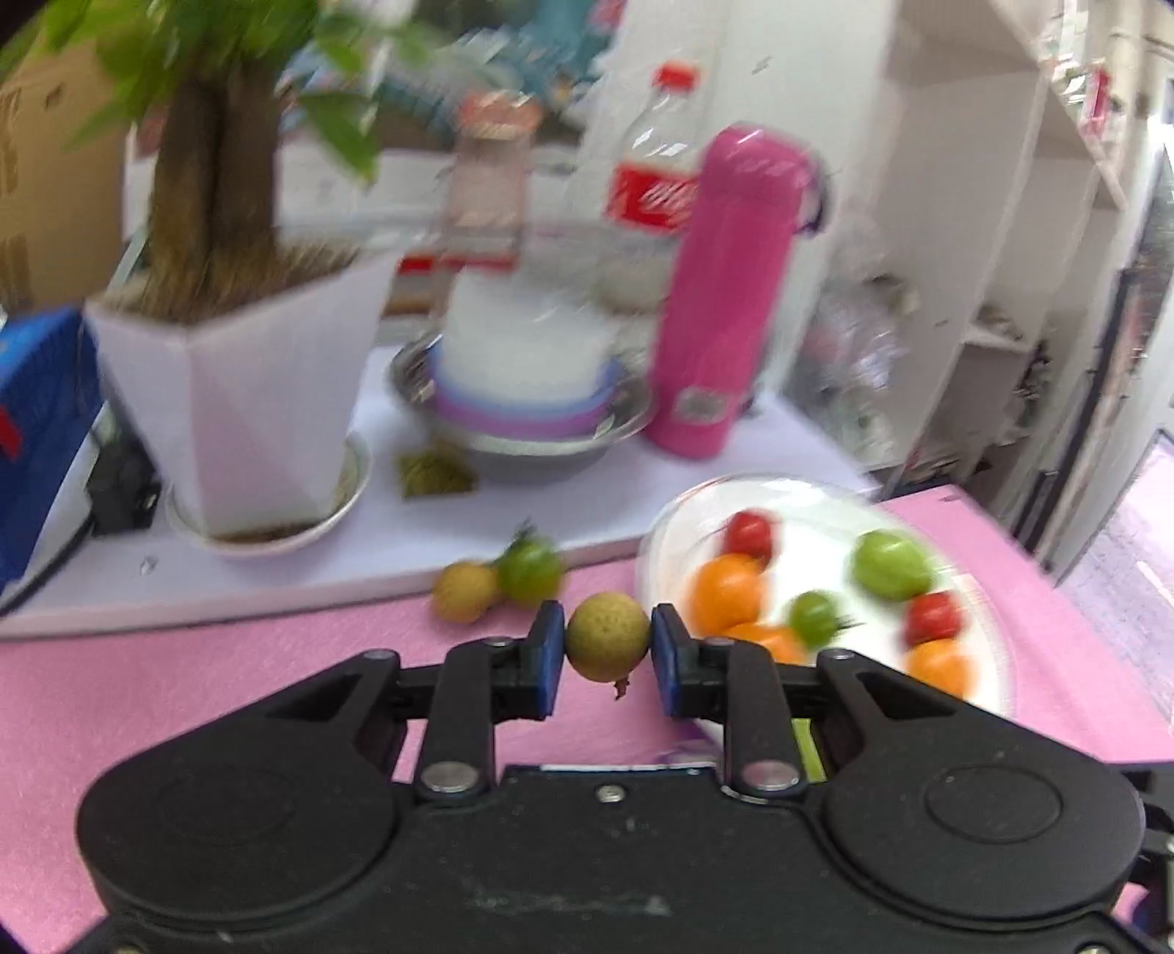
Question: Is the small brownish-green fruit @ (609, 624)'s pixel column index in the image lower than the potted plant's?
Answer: no

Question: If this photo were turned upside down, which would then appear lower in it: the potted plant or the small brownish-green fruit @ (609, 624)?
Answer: the potted plant

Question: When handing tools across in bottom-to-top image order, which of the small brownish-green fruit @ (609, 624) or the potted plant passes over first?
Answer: the small brownish-green fruit

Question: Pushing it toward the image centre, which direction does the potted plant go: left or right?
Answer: right

